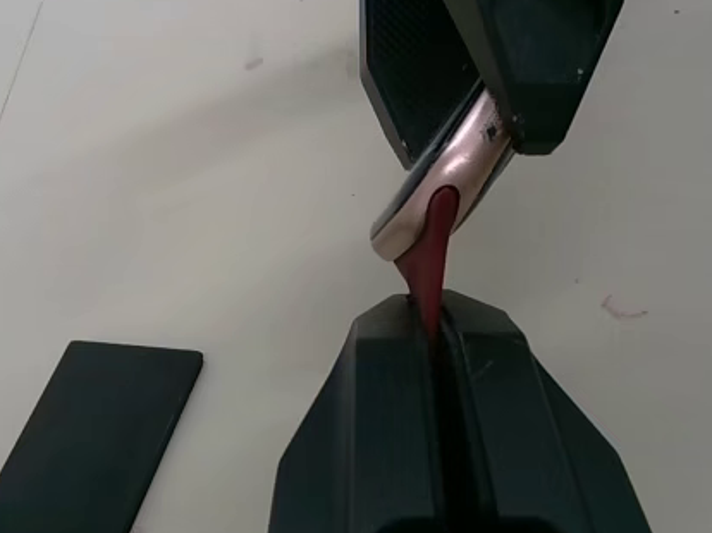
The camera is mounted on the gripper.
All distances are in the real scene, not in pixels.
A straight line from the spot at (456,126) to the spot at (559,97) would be 0.014 m long.
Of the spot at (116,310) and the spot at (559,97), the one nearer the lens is the spot at (559,97).
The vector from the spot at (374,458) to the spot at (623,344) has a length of 0.114 m.
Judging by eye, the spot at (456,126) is 0.087 m from the camera.
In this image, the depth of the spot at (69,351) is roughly 0.230 m.
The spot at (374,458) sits 0.062 m from the camera.
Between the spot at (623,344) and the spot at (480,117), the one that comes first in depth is the spot at (480,117).
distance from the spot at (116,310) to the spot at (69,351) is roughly 0.020 m
